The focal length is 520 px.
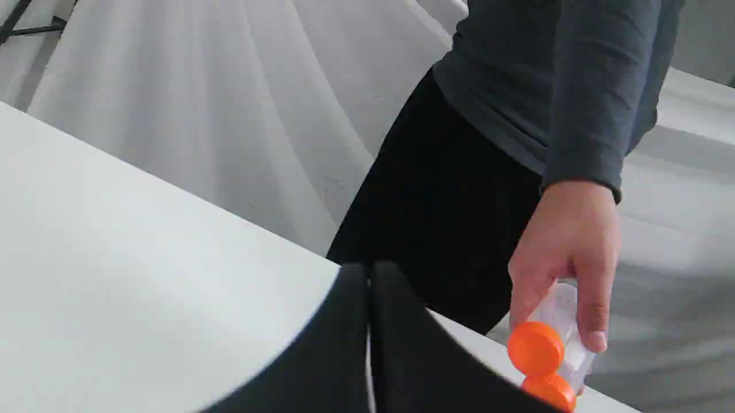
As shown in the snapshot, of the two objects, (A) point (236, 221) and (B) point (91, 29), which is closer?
(A) point (236, 221)

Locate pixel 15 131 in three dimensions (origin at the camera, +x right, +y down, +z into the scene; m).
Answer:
(-0.441, -0.057, 0.665)

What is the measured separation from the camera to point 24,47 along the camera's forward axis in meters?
1.42

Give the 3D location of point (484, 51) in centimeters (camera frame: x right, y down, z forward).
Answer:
(17.1, -17.4, 72.1)

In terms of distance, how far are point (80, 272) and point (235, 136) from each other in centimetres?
82.7

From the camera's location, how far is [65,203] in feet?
1.86

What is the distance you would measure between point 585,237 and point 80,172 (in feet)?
1.89

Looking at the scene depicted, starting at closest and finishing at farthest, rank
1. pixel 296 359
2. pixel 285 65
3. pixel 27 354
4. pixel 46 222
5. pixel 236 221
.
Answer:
pixel 296 359, pixel 27 354, pixel 46 222, pixel 236 221, pixel 285 65

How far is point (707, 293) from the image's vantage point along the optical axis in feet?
3.92

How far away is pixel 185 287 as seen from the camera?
1.721 ft

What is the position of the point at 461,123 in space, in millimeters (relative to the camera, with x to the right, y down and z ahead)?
(151, -79, 777)

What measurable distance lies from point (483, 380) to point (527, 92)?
0.69 metres

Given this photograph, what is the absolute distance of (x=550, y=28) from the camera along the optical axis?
0.67 metres

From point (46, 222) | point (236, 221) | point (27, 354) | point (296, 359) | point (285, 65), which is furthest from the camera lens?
point (285, 65)

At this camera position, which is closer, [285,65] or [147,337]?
[147,337]

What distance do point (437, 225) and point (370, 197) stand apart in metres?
0.13

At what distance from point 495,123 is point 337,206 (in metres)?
0.59

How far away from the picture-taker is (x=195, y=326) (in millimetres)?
480

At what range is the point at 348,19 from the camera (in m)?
1.17

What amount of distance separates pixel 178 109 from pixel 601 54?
107.4cm

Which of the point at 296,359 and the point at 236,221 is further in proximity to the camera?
the point at 236,221

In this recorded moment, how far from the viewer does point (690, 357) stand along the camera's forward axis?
1272mm

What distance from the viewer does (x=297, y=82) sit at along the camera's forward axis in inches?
48.07
